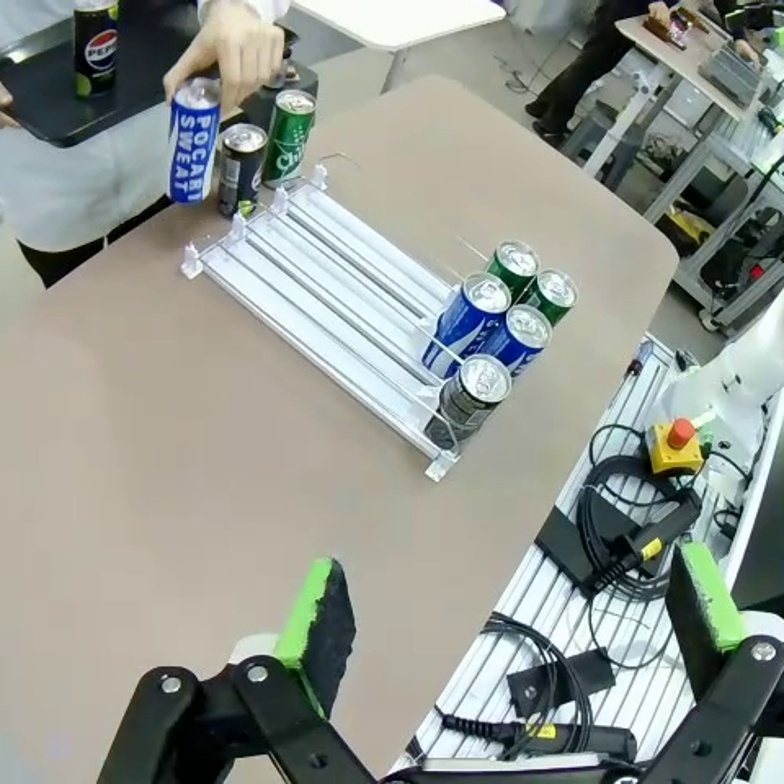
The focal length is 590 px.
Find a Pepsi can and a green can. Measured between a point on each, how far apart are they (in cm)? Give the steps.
Pepsi can: pixel (482, 301), depth ≈ 57.5 cm
Green can: pixel (293, 106), depth ≈ 62.8 cm
Difference in the image plane ≈ 35.1 cm
Depth difference = 62.8 - 57.5 = 5.3 cm
Total distance = sqrt(difference in the image plane^2 + depth difference^2) = sqrt(35.1^2 + 5.3^2) = 35.5 cm
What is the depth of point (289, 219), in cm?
70.6
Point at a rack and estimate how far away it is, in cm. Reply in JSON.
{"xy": [322, 278], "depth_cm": 68.2}
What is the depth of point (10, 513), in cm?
42.5
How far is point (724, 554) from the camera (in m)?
0.930
